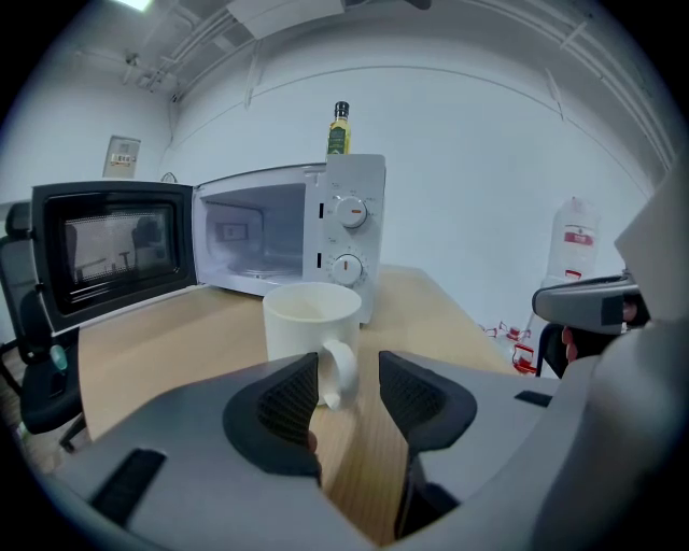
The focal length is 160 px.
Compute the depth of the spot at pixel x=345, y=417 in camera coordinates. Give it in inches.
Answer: About 4.4 in
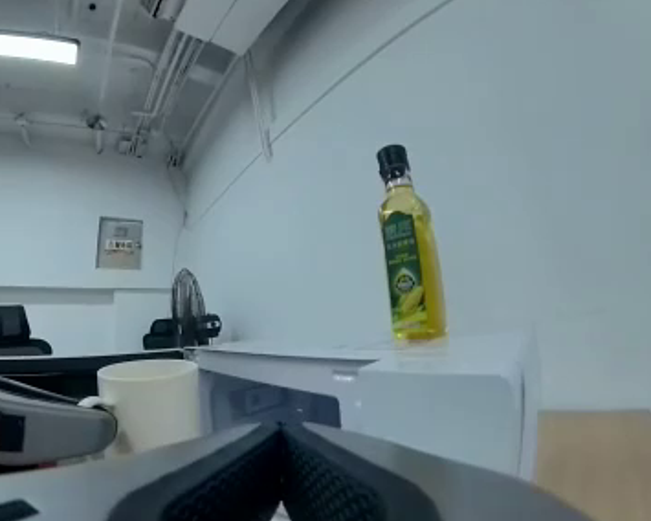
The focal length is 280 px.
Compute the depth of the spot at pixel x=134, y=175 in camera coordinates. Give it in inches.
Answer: About 99.6 in
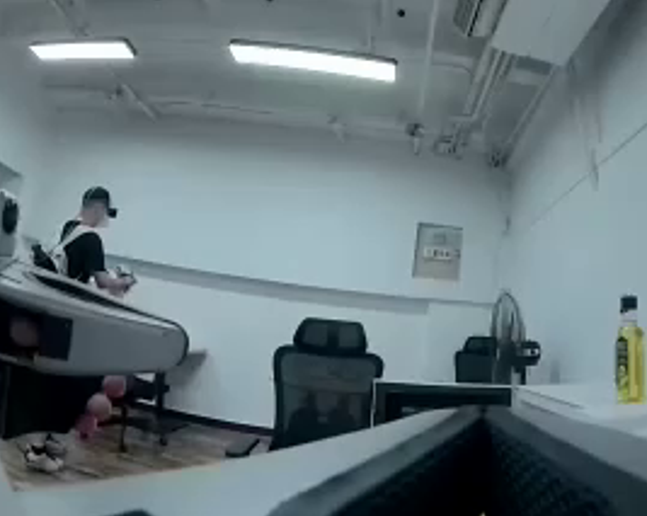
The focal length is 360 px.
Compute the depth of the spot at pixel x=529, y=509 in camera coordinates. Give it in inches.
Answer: About 2.9 in
